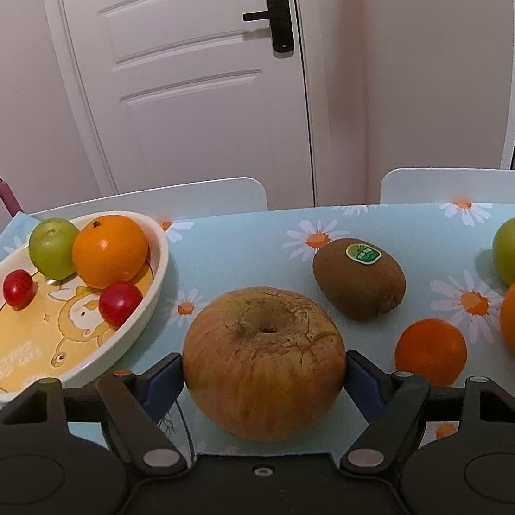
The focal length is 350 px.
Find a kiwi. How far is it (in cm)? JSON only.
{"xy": [359, 277], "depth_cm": 19.2}
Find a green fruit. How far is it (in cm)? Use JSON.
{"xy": [53, 246], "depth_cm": 24.8}
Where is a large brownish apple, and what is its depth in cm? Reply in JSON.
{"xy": [264, 362], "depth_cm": 11.9}
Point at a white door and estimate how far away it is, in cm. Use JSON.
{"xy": [185, 75], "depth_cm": 97.5}
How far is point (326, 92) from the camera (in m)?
1.00
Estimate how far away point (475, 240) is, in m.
0.25
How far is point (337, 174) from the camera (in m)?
1.21
